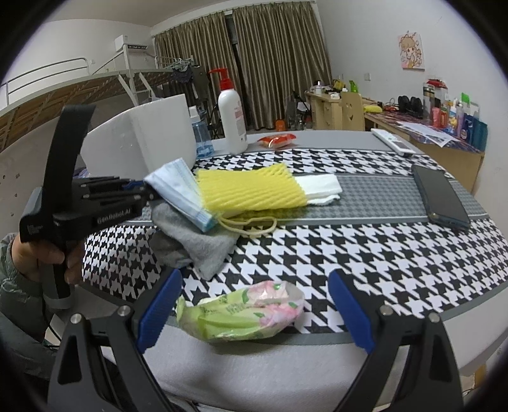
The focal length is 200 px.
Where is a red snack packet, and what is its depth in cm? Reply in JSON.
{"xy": [276, 140], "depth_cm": 38.8}
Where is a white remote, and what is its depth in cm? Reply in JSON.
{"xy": [396, 143], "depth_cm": 33.1}
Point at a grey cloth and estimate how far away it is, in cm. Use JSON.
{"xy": [203, 254], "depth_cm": 16.7}
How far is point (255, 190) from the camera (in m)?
0.21
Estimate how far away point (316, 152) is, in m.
0.36
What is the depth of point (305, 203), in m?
0.21
